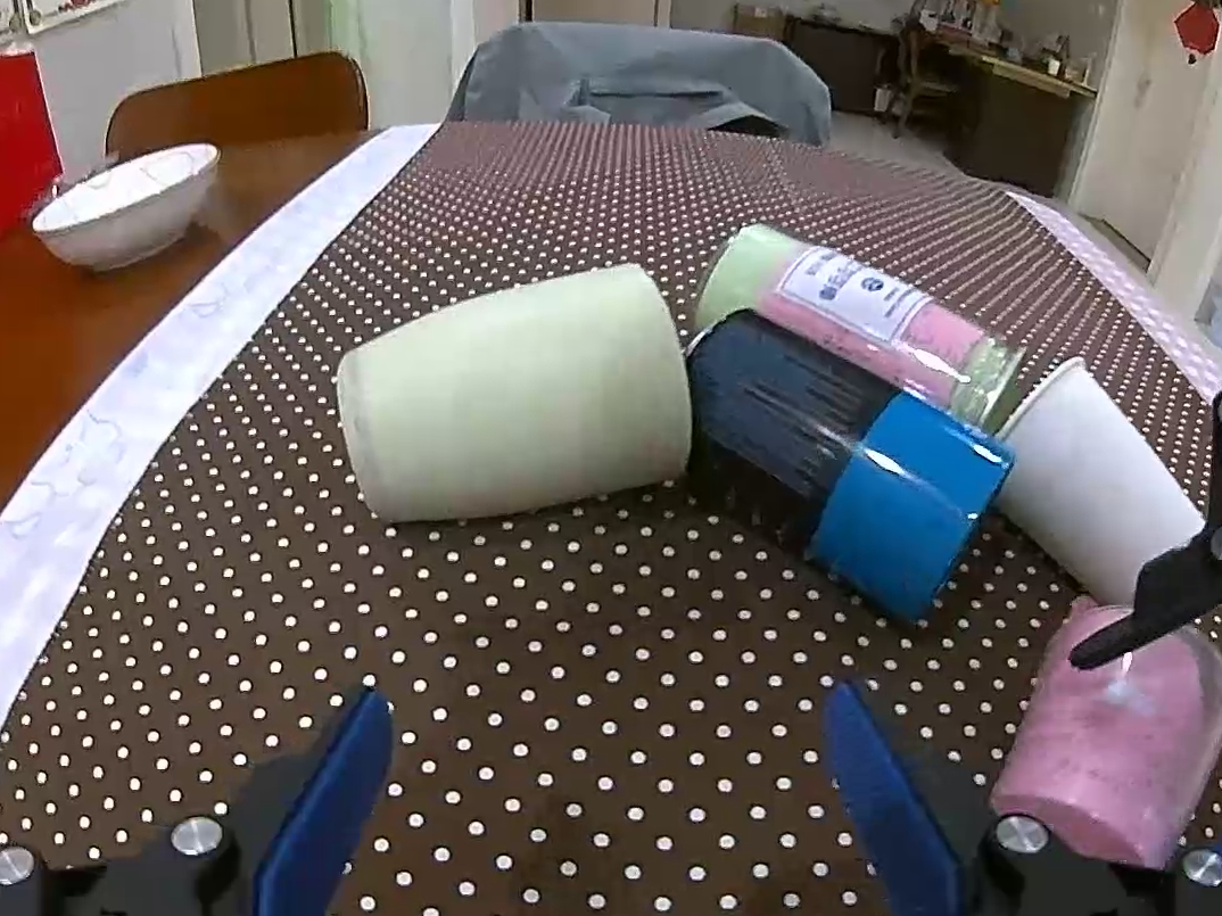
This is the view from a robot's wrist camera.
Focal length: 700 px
Cutting the photo along a vertical line between the pink cup at (1111, 750) and the black-and-blue cup at (849, 467), which half, right or left, would the pink cup at (1111, 750) end up in?

right

If a portrait-mode effect kept the foreground crisp and blurred the background, which of the pink cup at (1111, 750) or the pink-green tube would end up blurrier?

the pink-green tube

Advising a photographer using on-camera flash on two matching objects: which risks being overexposed, the pink cup at (1111, 750) or the black-and-blue cup at (849, 467)?

the pink cup

True or false: from the camera, it is false that the pale green cup at (519, 397) is right of the black-and-blue cup at (849, 467)?

true

If the picture were rotated 90 degrees clockwise, would the pink-green tube appear above or below the pale green cup at (519, 397)?

below

As the camera sees it, on which side, left or right, is the pink cup at (1111, 750) free to be touched without a sideways swipe also catching the pink-green tube?

right

